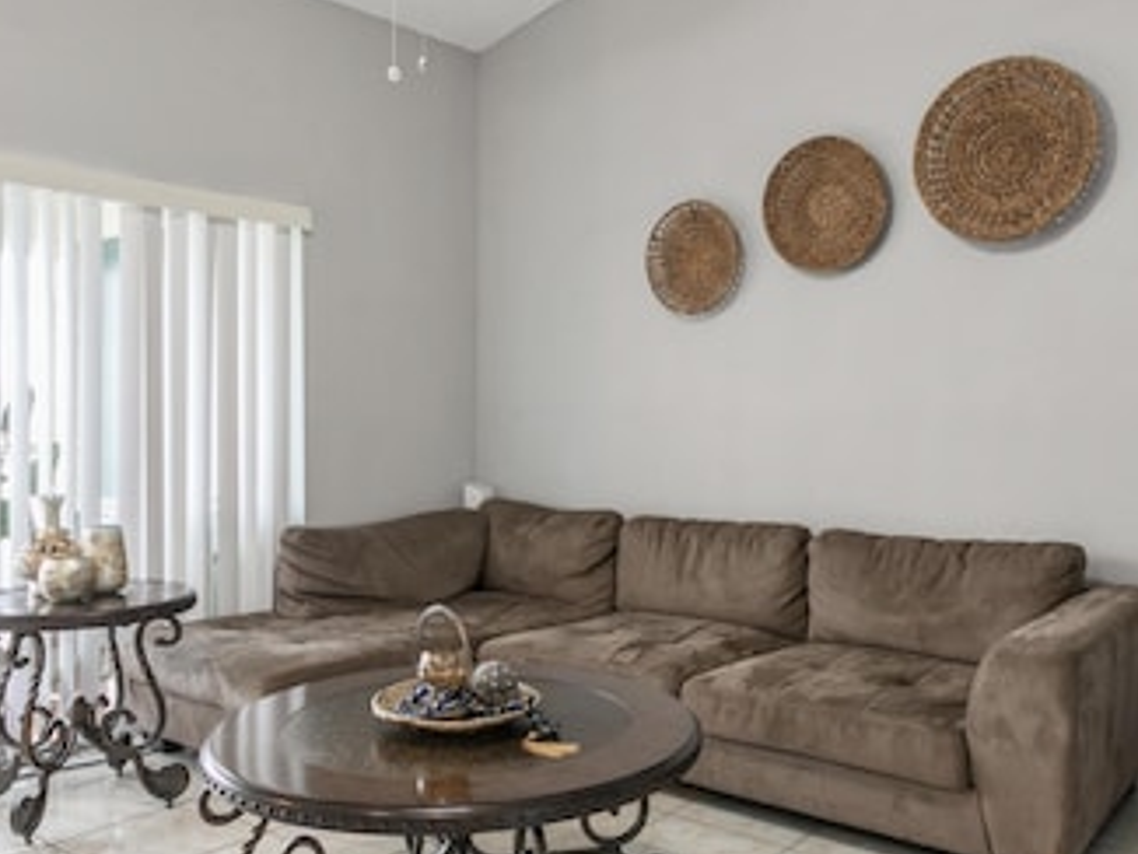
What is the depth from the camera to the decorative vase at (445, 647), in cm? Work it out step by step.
Edges: (445, 603), (443, 692)
True span parallel to the image plane ~ 18.8 cm
Span in pixels = sqrt((445 - 443)**2 + (692 - 603)**2) = 89 px
Focal length ~ 1030 px
Distance = focal length * true span / span in pixels = 1030 * 18.8 / 89 = 217.6 cm
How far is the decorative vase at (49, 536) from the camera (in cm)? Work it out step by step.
Edges: (49, 492), (32, 580)
True span parallel to the image plane ~ 26.5 cm
Span in pixels = sqrt((49 - 32)**2 + (580 - 492)**2) = 90 px
Distance = focal length * true span / span in pixels = 1030 * 26.5 / 90 = 303.3 cm
